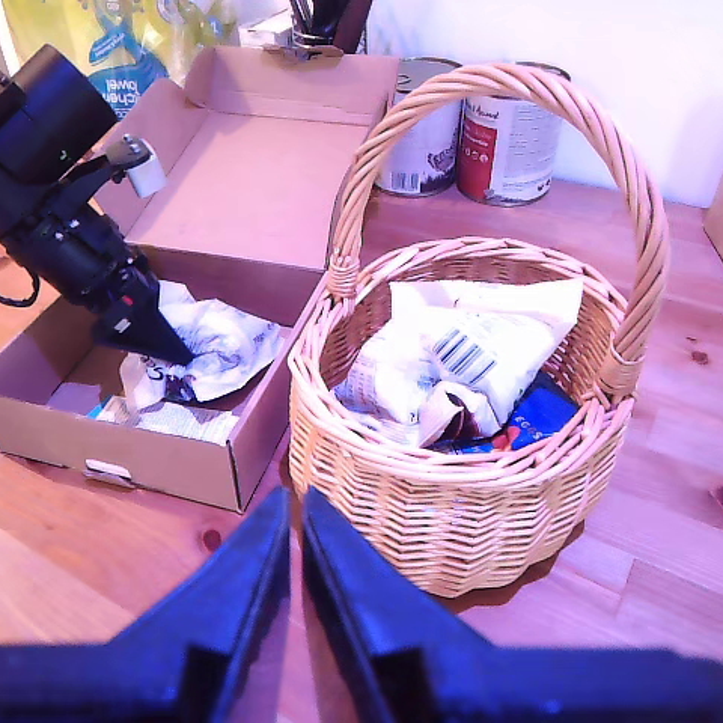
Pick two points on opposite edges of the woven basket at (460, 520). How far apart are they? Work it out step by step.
Real size ≈ 17.8 cm
Edge pixels: (329, 279), (636, 380)
Size in the image = √((636 - 329)² + (380 - 279)²) = 323 px
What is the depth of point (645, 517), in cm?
42.9
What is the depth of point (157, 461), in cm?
43.5
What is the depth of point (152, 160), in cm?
45.0
